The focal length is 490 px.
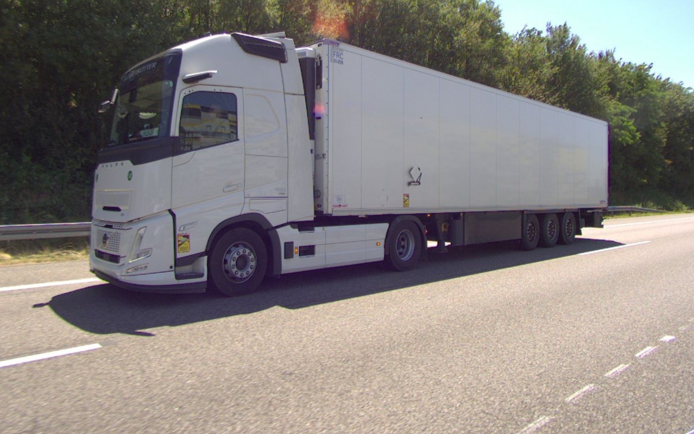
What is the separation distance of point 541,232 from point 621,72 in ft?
162

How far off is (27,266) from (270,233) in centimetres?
541

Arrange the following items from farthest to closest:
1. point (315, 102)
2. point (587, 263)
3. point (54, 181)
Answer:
1. point (54, 181)
2. point (587, 263)
3. point (315, 102)

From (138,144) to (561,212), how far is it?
1208 cm

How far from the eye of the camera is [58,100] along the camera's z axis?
1532 cm

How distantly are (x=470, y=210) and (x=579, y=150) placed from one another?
6455mm

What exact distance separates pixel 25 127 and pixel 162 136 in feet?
36.1

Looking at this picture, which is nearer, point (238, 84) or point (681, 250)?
point (238, 84)

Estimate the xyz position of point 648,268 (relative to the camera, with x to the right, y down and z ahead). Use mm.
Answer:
(5944, 961, 10317)

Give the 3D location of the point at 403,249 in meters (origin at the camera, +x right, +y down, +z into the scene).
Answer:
(1.07, 0.60, 9.62)

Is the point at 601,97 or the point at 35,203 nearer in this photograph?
the point at 35,203

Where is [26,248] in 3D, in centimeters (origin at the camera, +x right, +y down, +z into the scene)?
(-797, 76, 1157)

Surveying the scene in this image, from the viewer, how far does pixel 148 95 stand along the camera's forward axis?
7838 millimetres

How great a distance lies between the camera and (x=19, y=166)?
1415cm

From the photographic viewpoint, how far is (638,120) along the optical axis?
5641cm

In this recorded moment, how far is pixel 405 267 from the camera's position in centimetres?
982

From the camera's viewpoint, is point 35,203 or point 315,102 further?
point 35,203

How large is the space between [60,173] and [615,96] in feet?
164

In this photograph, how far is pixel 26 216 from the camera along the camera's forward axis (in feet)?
39.7

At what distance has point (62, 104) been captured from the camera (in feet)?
59.4

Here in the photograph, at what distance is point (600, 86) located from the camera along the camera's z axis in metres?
42.9

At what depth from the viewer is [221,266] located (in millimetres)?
6936

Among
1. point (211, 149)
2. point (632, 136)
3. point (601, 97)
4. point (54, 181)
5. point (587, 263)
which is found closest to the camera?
point (211, 149)
